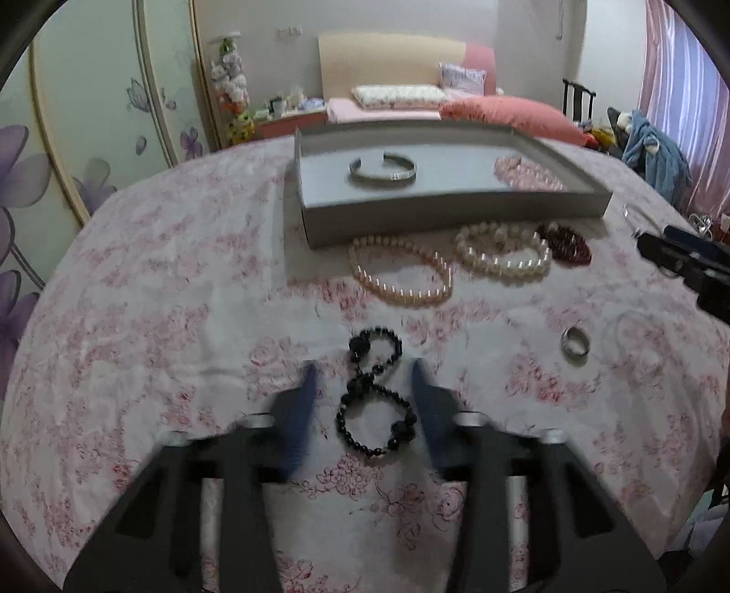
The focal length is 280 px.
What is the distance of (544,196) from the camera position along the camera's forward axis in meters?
0.192

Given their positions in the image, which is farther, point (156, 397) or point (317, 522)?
point (156, 397)

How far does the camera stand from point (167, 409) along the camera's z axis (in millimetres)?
115

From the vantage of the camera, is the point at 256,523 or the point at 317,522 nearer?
the point at 256,523

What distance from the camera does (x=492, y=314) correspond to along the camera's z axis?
0.153 metres

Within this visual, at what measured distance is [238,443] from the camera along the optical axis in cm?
6.7

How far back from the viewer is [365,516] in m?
0.088

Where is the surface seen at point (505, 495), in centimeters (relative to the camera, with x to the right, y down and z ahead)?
(3.2, 4.5, 4.6)

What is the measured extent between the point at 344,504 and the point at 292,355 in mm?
78

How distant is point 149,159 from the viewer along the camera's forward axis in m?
0.916

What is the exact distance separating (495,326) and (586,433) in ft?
0.275

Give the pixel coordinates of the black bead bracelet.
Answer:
(375, 397)

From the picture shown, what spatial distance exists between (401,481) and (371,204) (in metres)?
0.155

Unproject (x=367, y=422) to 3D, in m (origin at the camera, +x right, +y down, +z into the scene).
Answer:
(0.002, 0.056, 0.117)

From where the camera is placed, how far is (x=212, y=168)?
12.66 inches

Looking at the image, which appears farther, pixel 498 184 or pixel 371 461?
pixel 498 184

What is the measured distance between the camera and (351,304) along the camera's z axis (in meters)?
0.160

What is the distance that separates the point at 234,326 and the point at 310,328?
0.047 metres
